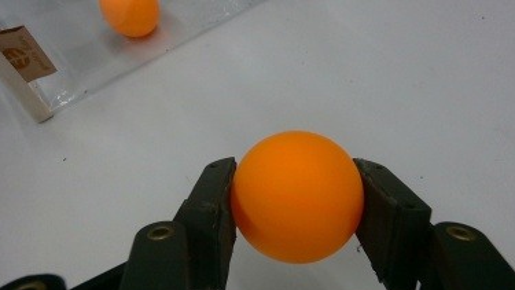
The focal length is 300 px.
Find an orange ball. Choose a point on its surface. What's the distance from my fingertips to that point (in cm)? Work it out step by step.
Where the fingertips would meet: at (292, 181), depth ≈ 11.2 cm
Orange ball: at (131, 15), depth ≈ 20.6 cm
Forward = object depth - fingertip depth = 20.6 - 11.2 = 9.4 cm
Right of the fingertips ≈ -10.4 cm
Down from the fingertips ≈ -11.0 cm
Total distance = √(forward² + right² + down²) = √(9.4² + (-10.4)² + (-11.0)²) = 17.8 cm
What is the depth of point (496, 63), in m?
0.206
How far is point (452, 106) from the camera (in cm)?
19.0
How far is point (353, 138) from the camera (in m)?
0.182
